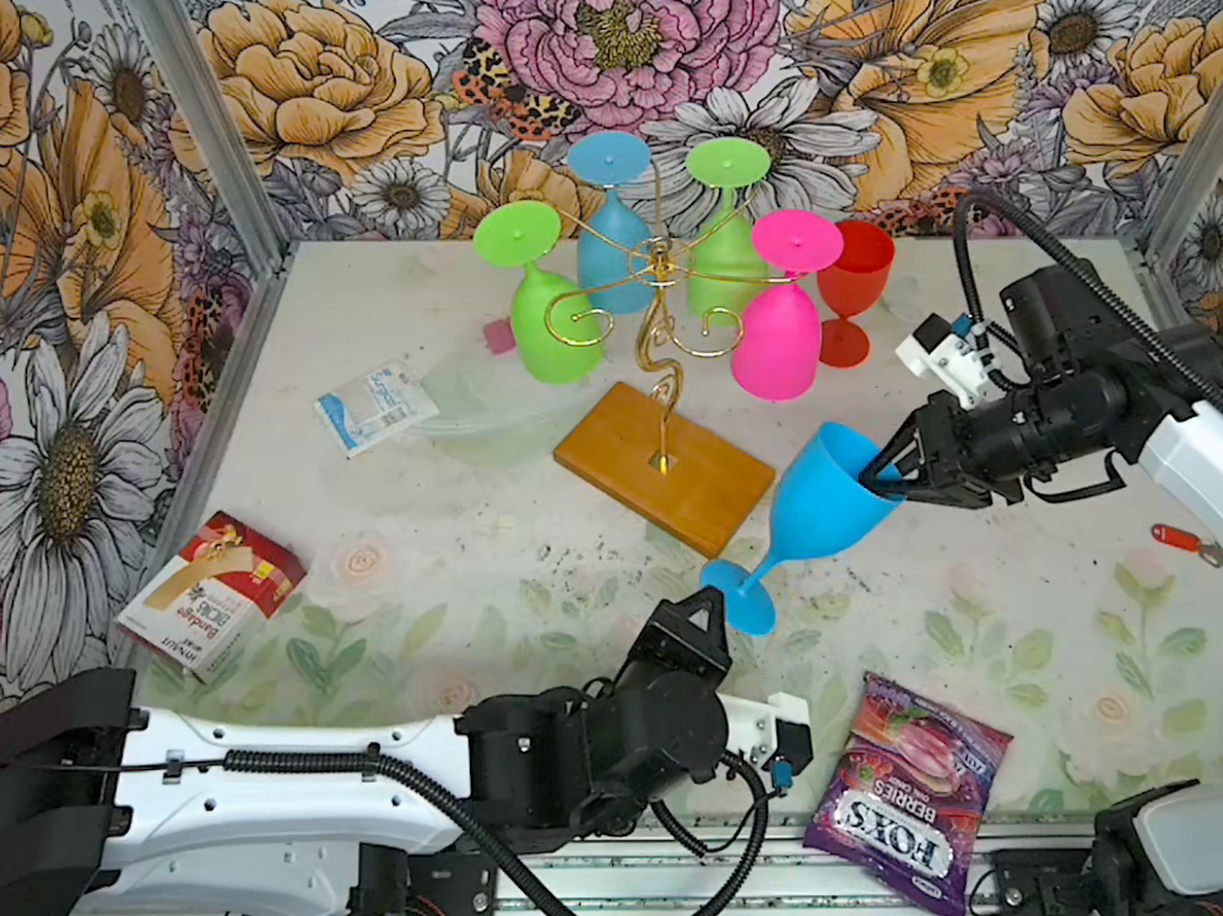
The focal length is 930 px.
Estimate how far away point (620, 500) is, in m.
0.991
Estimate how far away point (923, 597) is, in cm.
93.7
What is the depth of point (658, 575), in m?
0.943
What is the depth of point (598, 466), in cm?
100.6
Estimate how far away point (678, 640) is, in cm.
64.6
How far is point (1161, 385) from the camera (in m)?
0.535
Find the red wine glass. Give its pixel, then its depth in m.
(856, 282), 1.042 m
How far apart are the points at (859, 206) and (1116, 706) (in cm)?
66.6
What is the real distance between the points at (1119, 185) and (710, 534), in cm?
73.1
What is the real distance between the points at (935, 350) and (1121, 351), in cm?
18.7
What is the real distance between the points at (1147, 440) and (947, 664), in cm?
43.1
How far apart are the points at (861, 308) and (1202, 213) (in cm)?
49.9
